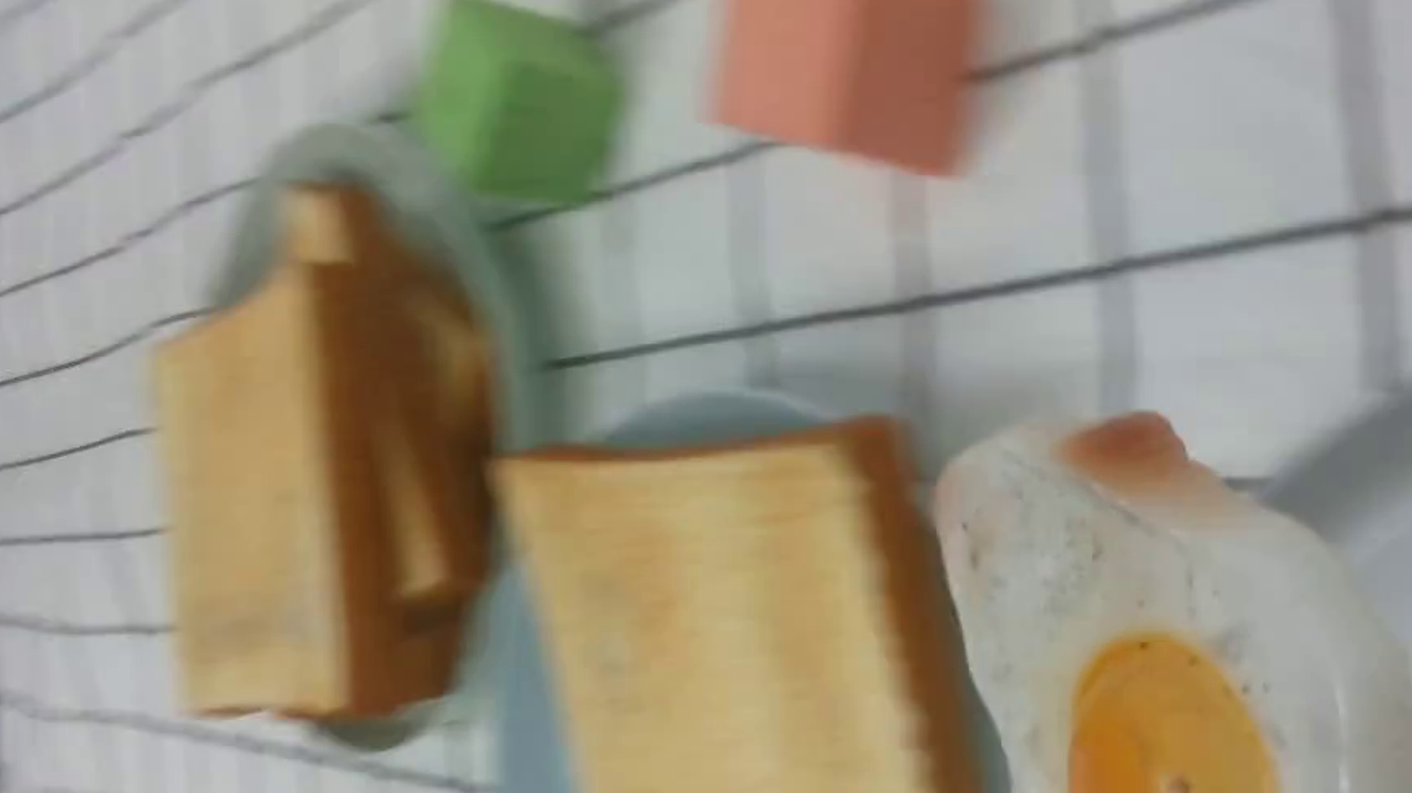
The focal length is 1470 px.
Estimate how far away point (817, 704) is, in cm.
28.3
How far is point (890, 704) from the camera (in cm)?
26.8
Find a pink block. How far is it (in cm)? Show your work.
Position in the image: (846, 54)
Endpoints: (725, 43), (964, 75)
Apparent size = sqrt((964 - 725)^2 + (75 - 43)^2) = 241 px
True size: about 4.5 cm
Distance = focal length * true size / apparent size = 1470 * 4.5 / 241 = 27.4 cm
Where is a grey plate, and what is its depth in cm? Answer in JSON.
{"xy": [1401, 488], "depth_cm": 22.0}
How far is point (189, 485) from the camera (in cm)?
43.4
